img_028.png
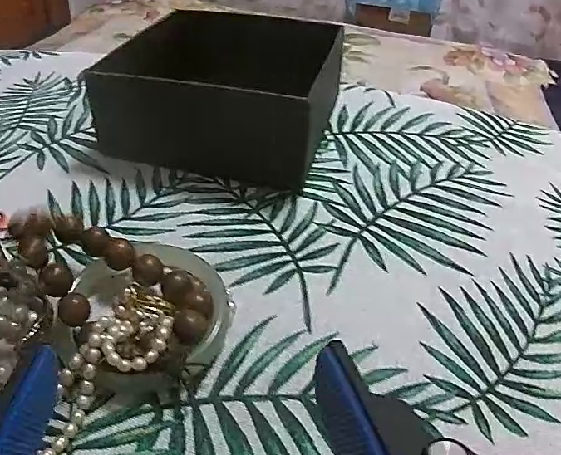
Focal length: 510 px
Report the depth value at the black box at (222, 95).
25 cm.
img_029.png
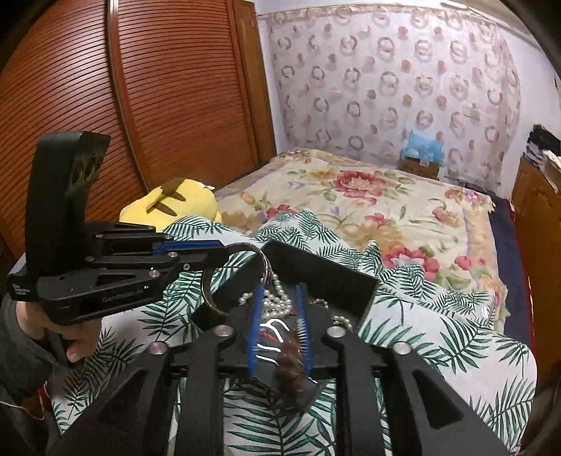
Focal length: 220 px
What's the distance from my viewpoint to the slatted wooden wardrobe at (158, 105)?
68 cm.
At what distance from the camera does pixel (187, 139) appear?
87 cm.
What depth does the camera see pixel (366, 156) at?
178 cm.
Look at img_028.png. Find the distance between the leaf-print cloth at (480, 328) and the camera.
21 cm.
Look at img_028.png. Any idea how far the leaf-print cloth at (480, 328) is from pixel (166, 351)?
13 cm.
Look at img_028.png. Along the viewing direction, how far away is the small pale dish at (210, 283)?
21 cm.
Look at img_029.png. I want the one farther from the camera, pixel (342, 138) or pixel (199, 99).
Pixel (342, 138).
